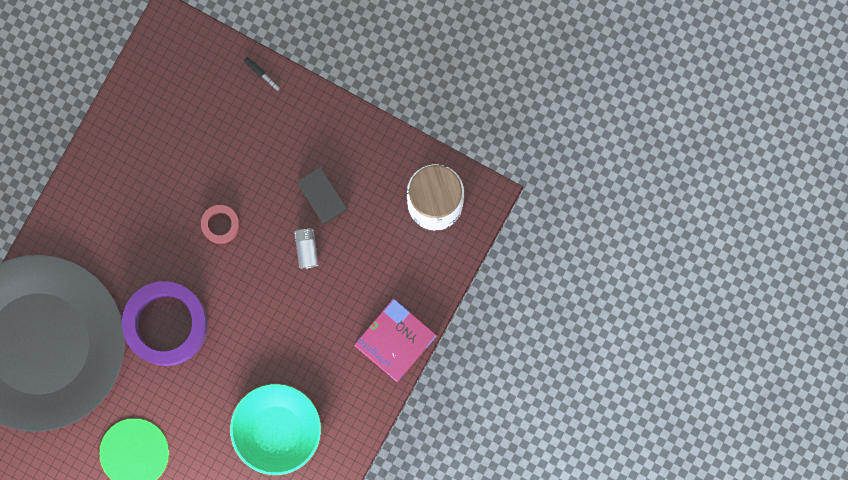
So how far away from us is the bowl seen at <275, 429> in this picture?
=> 3.72 m from the camera.
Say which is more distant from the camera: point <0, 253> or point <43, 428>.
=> The more distant is point <0, 253>.
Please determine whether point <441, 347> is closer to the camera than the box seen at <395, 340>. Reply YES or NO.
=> NO
